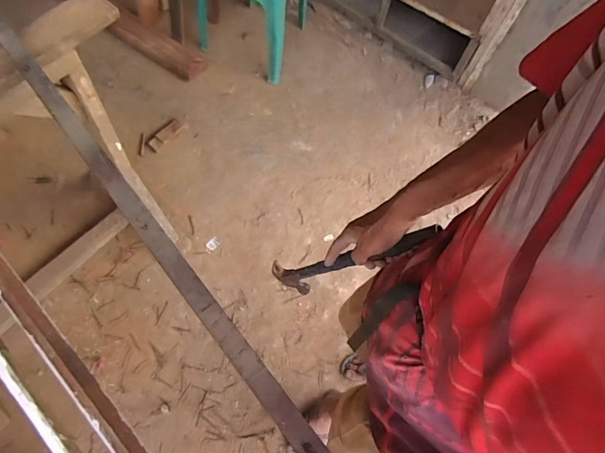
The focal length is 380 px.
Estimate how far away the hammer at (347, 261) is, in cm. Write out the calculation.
Edge pixels: (271, 271), (440, 231)
Real span parallel to the image plane ~ 29.7 cm
Span in the image = sqrt((440 - 271)**2 + (271 - 231)**2) = 174 px
Distance from the camera = focal length * real span / span in the image = 380 * 29.7 / 174 = 64.9 cm
